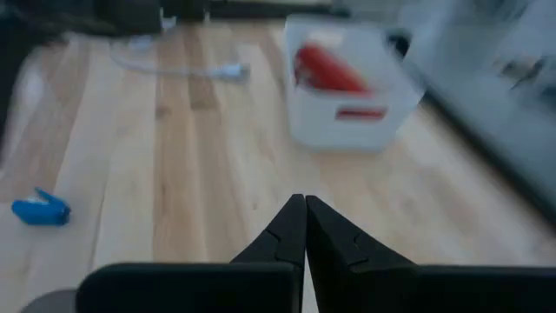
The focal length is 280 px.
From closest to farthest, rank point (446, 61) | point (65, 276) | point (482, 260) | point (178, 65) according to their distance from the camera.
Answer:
1. point (65, 276)
2. point (482, 260)
3. point (178, 65)
4. point (446, 61)

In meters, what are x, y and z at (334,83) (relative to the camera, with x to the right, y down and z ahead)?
(0.072, -0.099, 0.368)

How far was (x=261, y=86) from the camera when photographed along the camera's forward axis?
423 millimetres

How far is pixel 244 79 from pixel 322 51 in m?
0.12

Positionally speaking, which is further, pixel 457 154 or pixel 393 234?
pixel 457 154

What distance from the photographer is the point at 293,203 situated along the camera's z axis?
9.7cm

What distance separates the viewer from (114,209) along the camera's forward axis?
256mm

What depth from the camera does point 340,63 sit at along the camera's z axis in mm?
378

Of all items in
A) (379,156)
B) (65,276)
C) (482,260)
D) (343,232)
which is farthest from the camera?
(379,156)

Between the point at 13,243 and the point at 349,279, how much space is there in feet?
0.93

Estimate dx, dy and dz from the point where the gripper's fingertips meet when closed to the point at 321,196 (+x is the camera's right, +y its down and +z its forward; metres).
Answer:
(0.034, 0.019, 0.189)

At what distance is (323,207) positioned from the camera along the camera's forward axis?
0.303 feet

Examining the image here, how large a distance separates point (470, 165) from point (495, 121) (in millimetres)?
2193

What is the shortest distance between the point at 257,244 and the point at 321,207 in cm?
3.1

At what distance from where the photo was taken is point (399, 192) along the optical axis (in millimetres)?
315

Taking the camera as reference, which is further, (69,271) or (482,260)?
(482,260)

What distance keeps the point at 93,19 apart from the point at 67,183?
0.571ft

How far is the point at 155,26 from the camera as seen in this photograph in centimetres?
17.7

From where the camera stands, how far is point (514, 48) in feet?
9.70

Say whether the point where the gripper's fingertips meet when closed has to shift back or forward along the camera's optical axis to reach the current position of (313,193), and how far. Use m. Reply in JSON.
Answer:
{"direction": "forward", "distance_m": 0.189}

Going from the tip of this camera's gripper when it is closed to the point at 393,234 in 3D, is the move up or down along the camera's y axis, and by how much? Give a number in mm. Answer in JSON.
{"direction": "down", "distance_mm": 54}

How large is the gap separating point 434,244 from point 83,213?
327 millimetres

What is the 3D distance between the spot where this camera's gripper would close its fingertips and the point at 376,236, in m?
0.19

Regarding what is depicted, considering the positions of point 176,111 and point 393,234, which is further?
point 176,111

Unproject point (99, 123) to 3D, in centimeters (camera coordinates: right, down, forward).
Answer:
(-20.8, -4.3, 32.7)

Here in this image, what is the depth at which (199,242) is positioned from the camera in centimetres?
24.5

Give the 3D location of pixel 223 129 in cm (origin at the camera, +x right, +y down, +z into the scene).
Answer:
(-6.8, -3.6, 34.7)
